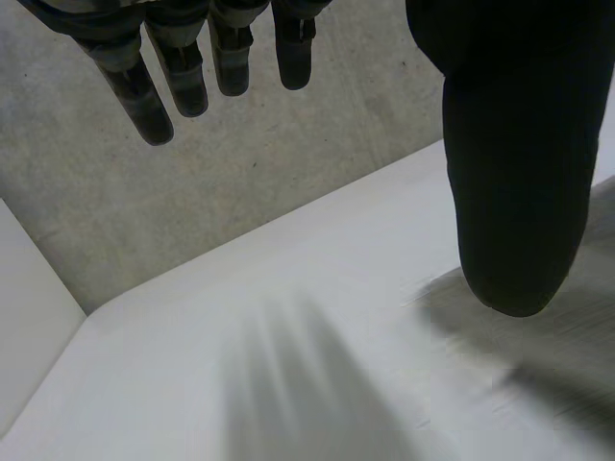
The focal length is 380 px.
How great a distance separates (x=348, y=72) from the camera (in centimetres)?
63.3

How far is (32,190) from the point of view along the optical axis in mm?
565

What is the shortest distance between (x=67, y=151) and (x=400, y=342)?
0.561 m

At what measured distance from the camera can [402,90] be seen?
663 mm

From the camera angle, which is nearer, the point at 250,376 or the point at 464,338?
the point at 464,338

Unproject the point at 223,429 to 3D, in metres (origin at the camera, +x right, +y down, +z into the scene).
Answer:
(-0.055, 0.127, 0.242)

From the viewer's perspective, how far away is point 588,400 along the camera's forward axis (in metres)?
0.169

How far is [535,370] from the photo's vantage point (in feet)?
0.635

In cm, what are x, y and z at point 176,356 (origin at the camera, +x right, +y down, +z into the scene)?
(-12.5, 11.6, 35.5)

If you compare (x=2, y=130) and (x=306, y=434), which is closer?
(x=306, y=434)

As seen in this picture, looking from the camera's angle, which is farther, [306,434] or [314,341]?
[314,341]

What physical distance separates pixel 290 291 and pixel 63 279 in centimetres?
44.0

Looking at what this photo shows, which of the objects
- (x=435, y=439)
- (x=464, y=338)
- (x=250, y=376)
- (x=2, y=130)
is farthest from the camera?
(x=2, y=130)

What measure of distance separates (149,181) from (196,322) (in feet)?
0.970

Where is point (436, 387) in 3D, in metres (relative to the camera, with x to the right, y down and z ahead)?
(0.071, 0.085, 0.207)

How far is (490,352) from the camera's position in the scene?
0.214 meters

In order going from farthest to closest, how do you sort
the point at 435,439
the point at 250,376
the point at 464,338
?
the point at 250,376 > the point at 464,338 > the point at 435,439

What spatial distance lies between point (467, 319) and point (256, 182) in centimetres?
46.2

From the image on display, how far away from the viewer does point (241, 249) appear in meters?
0.585

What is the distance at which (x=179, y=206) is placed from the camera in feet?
2.038

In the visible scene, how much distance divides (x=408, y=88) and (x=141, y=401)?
619mm

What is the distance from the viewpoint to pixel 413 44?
0.648 m

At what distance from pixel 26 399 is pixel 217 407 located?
11.37 inches
